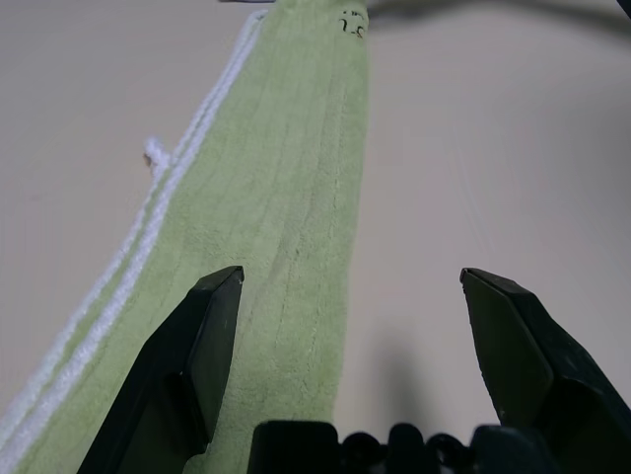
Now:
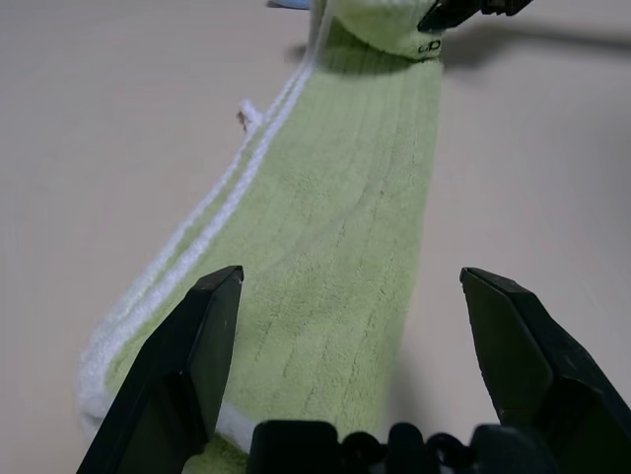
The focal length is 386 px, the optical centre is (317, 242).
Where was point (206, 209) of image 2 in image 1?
[102, 289]
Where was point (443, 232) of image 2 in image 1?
[368, 290]
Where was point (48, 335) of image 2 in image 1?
out of view
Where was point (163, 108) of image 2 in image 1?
[57, 154]
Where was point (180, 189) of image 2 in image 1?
[74, 263]
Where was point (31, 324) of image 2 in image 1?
out of view
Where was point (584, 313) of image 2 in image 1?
hidden
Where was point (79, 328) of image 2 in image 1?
out of view
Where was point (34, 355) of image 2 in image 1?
out of view
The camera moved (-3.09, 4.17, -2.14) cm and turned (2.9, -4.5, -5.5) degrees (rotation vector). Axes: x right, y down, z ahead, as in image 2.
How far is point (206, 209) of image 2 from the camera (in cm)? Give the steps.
Same point in image 1: (102, 289)
Lens distortion: small
Without the rotation = (102, 289) rotated by (-2.9, 4.5, 5.5) degrees = (135, 288)
Shift in y = 288 - 209 = 79 px
Pixels from centre = 288 - 242 = 46 px
Depth = (focal length × move down - pixels from centre × move ahead) / shift = (386 × 4.17 - 46 × (-2.14)) / 79 = (1609.62 - (-98.44)) / 79 = 1708.06 / 79 = 21.6 cm
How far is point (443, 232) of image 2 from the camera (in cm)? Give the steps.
Same point in image 1: (368, 290)
Lens distortion: small
Without the rotation = (368, 290) rotated by (-2.9, 4.5, 5.5) degrees = (394, 317)
Shift in y = 317 - 232 = 85 px
Pixels from centre = 317 - 242 = 75 px
Depth = (focal length × move down - pixels from centre × move ahead) / shift = (386 × 4.17 - 75 × (-2.14)) / 85 = (1609.62 - (-160.5)) / 85 = 1770.12 / 85 = 20.8 cm
